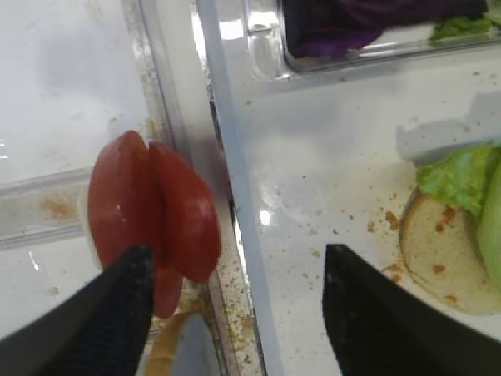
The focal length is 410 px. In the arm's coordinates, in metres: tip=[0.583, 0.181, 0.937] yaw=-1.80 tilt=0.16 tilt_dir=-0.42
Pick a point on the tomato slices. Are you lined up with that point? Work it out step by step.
Tomato slices: at (153, 218)
Spot straight below the gripper: (230, 190)
Error right in the picture ≈ -0.032 m
Error up in the picture ≈ 0.003 m
Picture right, in the arm's axes = (cos(yaw), sin(yaw)) = (cos(-1.80), sin(-1.80)) = (-0.227, -0.974)
Picture up, in the arm's axes = (-sin(yaw), cos(yaw)) = (0.974, -0.227)
Move = error right * picture right + error up * picture up = -0.032 * (-0.227, -0.974) + 0.003 * (0.974, -0.227) = (0.010, 0.030) m
New position = tip + move = (0.583, 0.181) + (0.010, 0.030) = (0.593, 0.211) m
Length of the move = sqrt(0.010^2 + 0.030^2) = 0.032 m
Lined up (within 0.02 m)? 0.032 >= 0.02, so no
